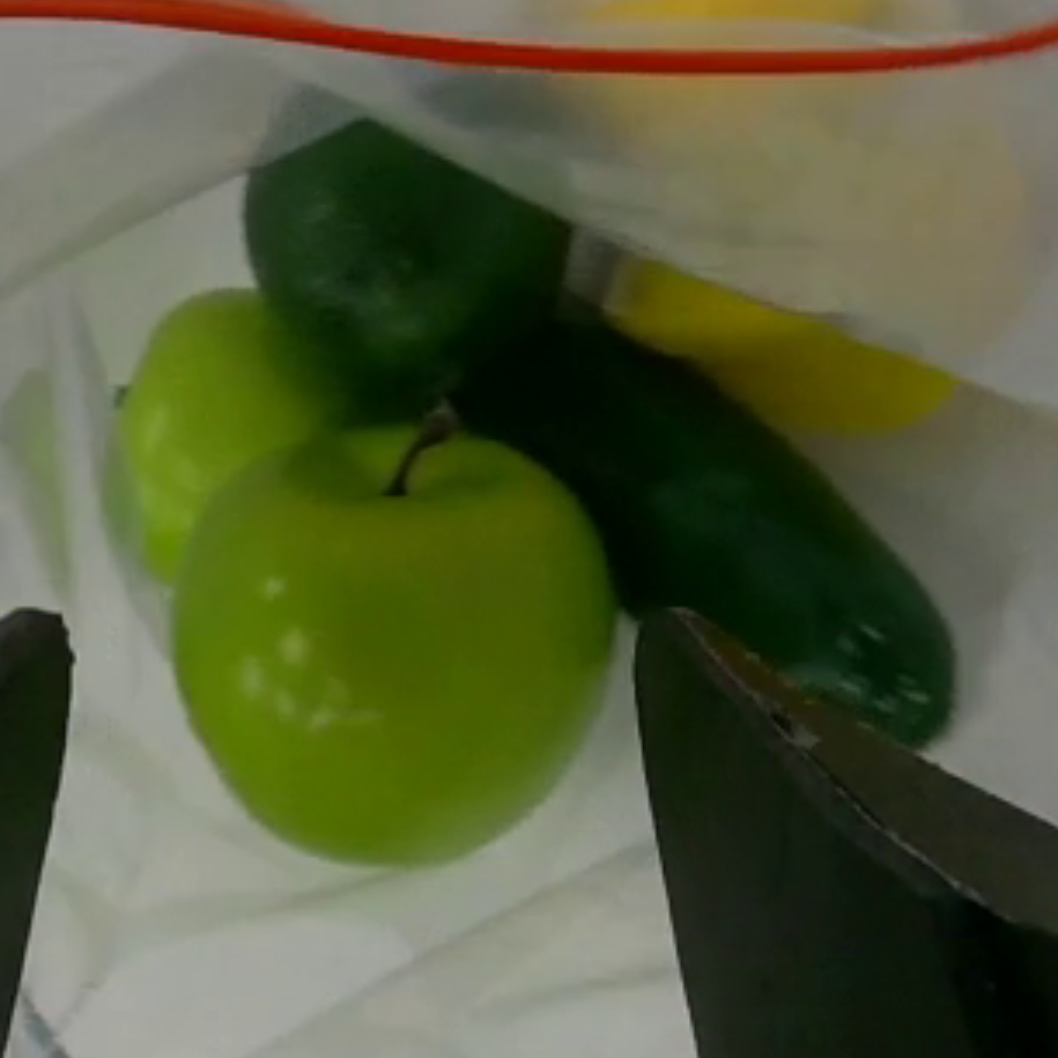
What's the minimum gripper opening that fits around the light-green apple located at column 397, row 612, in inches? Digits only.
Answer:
3.0
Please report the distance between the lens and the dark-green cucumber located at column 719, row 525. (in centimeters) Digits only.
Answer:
23.9
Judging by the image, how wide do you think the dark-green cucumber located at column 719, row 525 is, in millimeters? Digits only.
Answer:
41
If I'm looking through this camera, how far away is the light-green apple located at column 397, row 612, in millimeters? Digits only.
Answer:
217
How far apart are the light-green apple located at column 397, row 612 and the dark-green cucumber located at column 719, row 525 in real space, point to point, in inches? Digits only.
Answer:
2.4
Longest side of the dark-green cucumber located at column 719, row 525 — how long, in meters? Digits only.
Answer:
0.102
